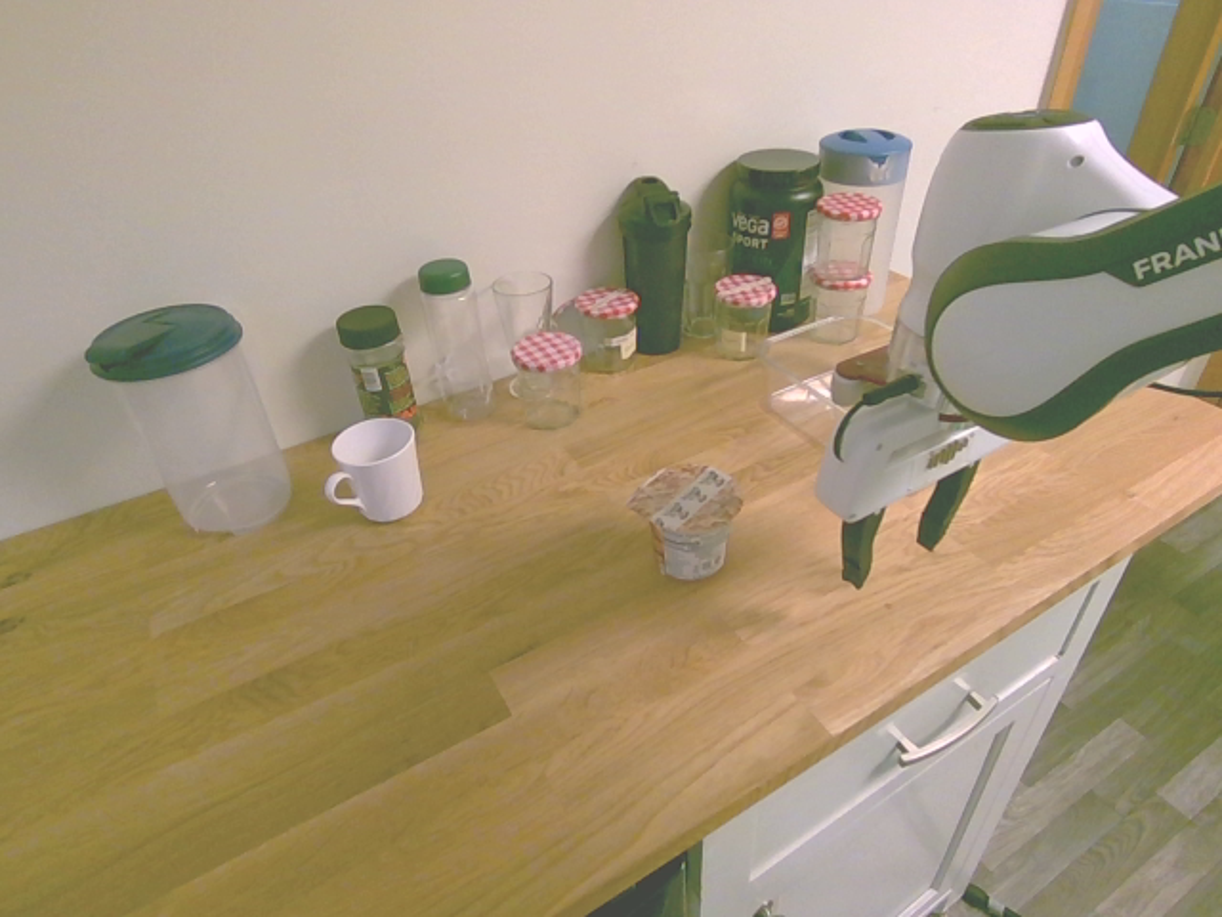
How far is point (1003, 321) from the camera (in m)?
0.350
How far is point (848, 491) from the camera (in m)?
0.510
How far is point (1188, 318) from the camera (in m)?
0.303
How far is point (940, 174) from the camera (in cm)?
45.0
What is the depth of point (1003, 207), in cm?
42.4
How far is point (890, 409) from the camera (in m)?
0.507
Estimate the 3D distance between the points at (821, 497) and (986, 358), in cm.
19.2
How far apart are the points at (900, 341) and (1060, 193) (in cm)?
12.6
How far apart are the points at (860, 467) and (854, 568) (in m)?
0.137
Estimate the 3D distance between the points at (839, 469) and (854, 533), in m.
0.092
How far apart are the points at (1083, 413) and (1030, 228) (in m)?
0.136
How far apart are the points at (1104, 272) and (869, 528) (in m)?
0.275
